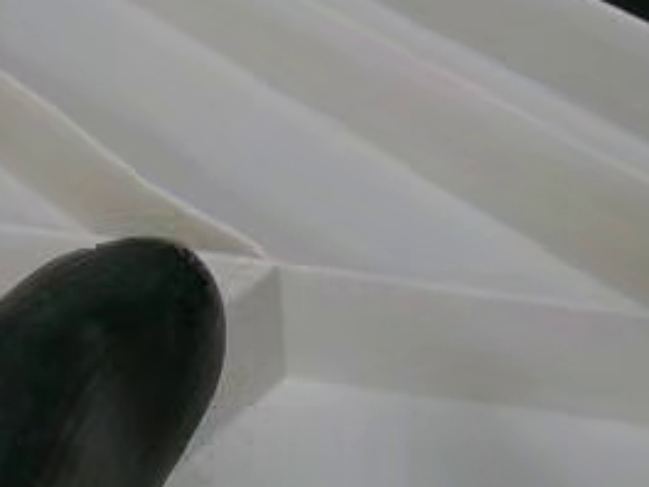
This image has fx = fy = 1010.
In the actual world, the surface at [138, 175] is how far from the surface at [62, 274]? Reply in plain English.

Looks like 0.117 m.

Between the surface at [62, 274] and the surface at [460, 402], which is nearer the lens? Reply in plain English.

The surface at [62, 274] sits closer.

Which is closer: the surface at [84, 52], the surface at [288, 259]? Reply in plain English.

That's the surface at [288, 259].

Roughly how far is the surface at [288, 259] from the surface at [84, 52] in the actual scene? Reply in plain English.

Roughly 0.085 m.

Which is at less depth: the surface at [251, 461] or the surface at [495, 183]? Reply in plain English.

The nearer one is the surface at [251, 461].

Looking at this photo, what's the depth of the surface at [138, 175]? Reply in plain English.

Around 0.201 m.

